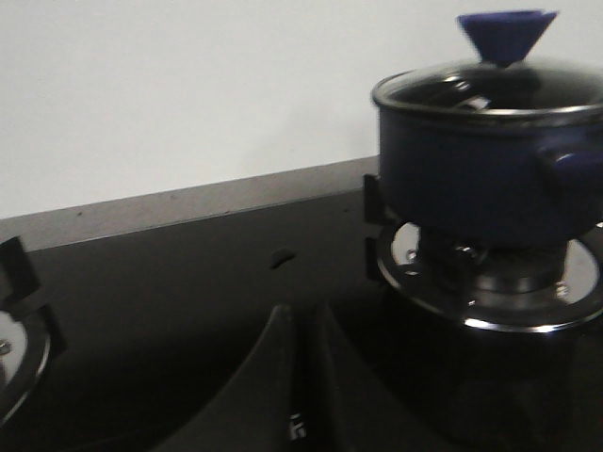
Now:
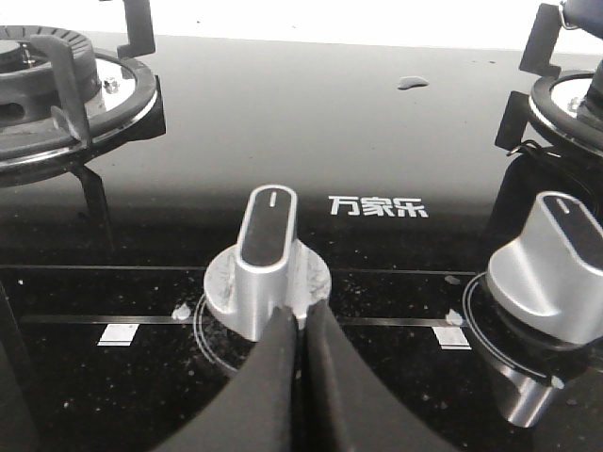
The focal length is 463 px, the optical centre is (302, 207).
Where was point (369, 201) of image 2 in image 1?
hidden
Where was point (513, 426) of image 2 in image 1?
out of view
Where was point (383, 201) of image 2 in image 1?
hidden
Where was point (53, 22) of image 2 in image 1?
out of view
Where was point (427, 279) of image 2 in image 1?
out of view
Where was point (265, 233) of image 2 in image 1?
out of view
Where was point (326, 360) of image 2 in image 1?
on the gripper
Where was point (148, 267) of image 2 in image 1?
out of view
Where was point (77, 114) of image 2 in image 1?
out of view
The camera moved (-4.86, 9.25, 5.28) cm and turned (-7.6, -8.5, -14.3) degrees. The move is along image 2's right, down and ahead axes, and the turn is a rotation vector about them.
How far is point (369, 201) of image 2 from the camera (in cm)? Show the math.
Same point in image 1: hidden, so can't triangulate
Depth by eye ≈ 23.4 cm
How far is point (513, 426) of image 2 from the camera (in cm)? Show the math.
Same point in image 1: out of view, so can't triangulate
Depth by eye ≈ 13.9 cm
